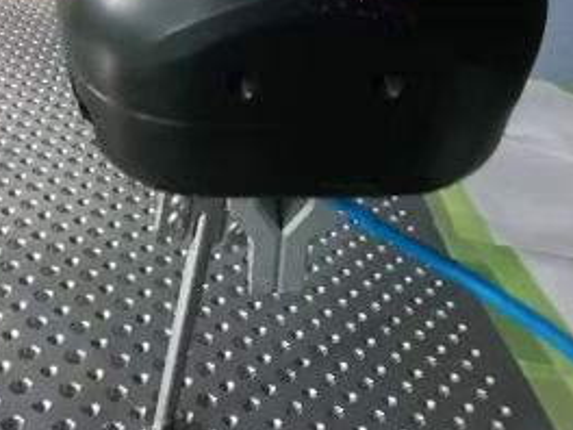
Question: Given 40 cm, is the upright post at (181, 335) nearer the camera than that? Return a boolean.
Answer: True

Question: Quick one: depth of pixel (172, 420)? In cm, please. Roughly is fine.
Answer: 26 cm.

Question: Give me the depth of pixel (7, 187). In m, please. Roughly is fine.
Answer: 0.39 m.

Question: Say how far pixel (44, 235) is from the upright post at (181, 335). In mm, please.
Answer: 162 mm.

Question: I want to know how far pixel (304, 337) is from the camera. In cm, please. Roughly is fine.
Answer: 34 cm.

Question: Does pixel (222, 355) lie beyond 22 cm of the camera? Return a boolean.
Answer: True

